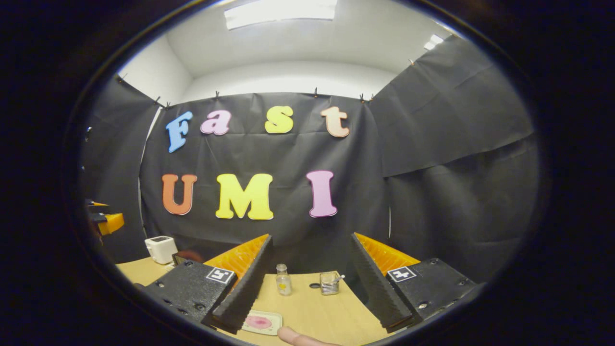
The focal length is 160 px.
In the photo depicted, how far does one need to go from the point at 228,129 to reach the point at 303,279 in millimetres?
1138

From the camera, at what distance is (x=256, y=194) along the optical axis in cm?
85.9

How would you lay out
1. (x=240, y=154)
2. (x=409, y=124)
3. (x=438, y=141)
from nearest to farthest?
(x=438, y=141) < (x=409, y=124) < (x=240, y=154)

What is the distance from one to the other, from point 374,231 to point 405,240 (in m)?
0.22

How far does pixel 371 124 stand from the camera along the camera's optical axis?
106.7 centimetres

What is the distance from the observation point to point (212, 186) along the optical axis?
82.1cm

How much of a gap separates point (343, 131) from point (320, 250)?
2.913ft

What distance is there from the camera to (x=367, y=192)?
926 millimetres

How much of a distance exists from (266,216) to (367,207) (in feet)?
2.00

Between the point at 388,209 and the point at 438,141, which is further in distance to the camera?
the point at 388,209

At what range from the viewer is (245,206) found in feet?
2.73

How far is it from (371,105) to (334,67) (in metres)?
0.96

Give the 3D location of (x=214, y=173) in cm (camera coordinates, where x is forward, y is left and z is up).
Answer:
(83.9, 59.0, 1.5)

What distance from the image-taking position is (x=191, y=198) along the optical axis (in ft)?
2.51

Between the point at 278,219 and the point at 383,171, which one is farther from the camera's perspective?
the point at 383,171

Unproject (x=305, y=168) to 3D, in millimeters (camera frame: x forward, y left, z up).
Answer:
(930, 18, 51)

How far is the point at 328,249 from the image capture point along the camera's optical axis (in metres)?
0.83

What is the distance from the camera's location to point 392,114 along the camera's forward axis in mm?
858

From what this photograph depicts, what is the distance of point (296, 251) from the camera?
806mm

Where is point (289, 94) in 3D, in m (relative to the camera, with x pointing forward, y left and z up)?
(1.050, 0.154, 0.714)

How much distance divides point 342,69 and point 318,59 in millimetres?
401

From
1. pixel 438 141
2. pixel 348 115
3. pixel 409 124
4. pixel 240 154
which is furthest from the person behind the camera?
pixel 348 115

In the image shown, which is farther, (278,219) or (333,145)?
(333,145)
